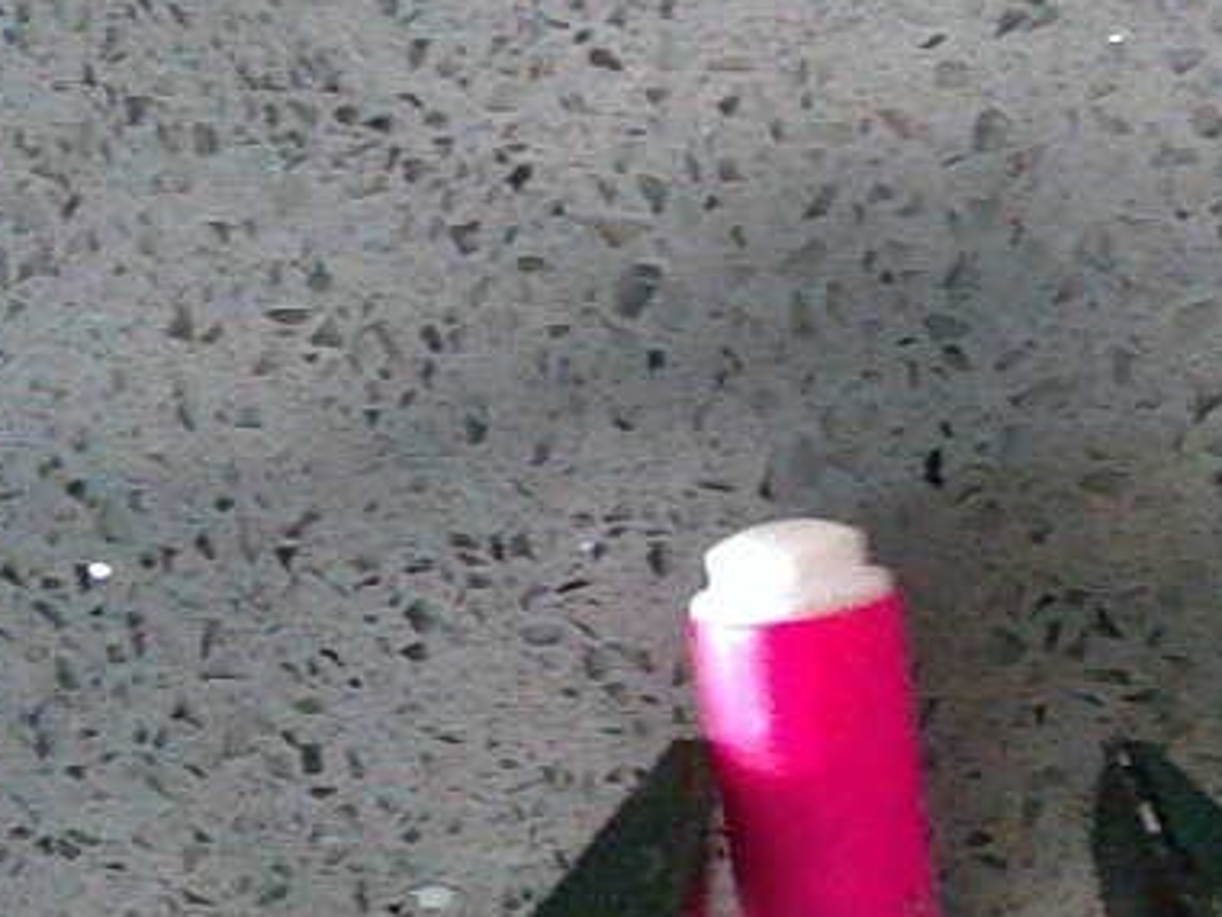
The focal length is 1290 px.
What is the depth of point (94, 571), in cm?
11.3
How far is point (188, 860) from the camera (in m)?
0.114
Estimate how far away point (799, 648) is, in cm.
9.0
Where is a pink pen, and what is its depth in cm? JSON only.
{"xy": [799, 619], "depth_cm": 9.0}
